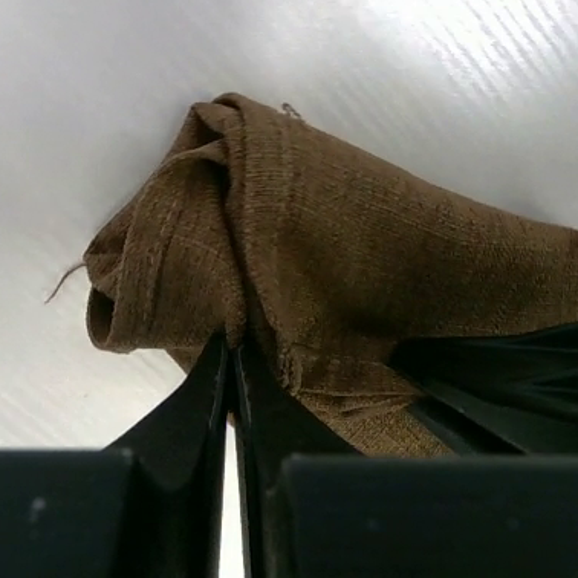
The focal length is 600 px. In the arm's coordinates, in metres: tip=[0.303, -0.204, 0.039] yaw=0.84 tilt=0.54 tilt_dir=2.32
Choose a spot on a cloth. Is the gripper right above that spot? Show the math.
Cloth: pixel (268, 230)
Where the gripper would land: (223, 309)
Offset right in the picture ≈ 0.010 m
Offset up in the picture ≈ 0.031 m
Picture right, in the arm's axes = (cos(yaw), sin(yaw)) = (cos(0.84), sin(0.84)) = (0.667, 0.745)
Picture up, in the arm's axes = (-sin(yaw), cos(yaw)) = (-0.745, 0.667)
Move = offset right × picture right + offset up × picture up = 0.010 × (0.667, 0.745) + 0.031 × (-0.745, 0.667) = (-0.016, 0.028) m
Goal = tip + move = (0.303, -0.204) + (-0.016, 0.028) = (0.287, -0.176) m
Length of the move = √((-0.016)² + 0.028²) = 0.032 m
Lined up (within 0.02 m)? 0.032 ≥ 0.02, so no
